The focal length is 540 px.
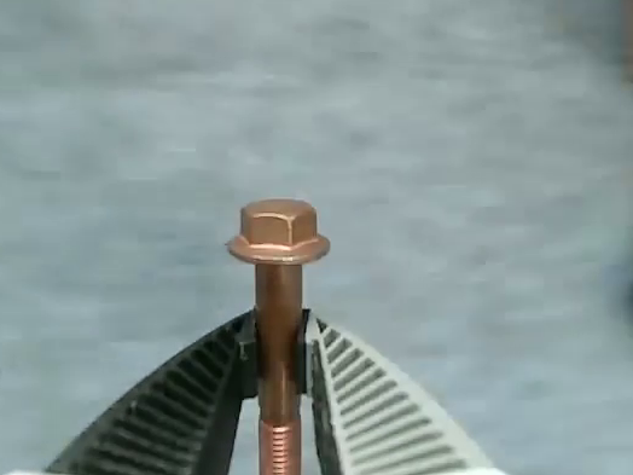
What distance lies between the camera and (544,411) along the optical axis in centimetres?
16.2

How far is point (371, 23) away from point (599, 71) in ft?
0.227

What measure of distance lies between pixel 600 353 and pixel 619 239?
33mm

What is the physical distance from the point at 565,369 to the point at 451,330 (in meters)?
0.033

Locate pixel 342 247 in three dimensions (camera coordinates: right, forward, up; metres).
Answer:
(0.008, 0.173, -0.003)

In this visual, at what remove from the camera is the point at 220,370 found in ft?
0.343

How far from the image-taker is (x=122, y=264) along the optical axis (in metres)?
0.184

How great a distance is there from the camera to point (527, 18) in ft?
0.554

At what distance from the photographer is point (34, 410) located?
0.619 ft

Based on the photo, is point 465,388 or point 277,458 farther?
point 465,388

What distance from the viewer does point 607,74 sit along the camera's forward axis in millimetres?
165

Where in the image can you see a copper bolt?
[278,244]

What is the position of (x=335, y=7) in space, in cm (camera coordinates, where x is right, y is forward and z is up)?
(0.6, 17.8, 7.4)

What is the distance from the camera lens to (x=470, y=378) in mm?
165

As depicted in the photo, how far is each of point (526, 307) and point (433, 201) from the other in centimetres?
4.1

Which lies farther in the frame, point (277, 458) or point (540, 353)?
point (540, 353)

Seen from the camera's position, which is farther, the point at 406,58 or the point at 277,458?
the point at 406,58

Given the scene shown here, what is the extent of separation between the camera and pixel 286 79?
17.9 centimetres
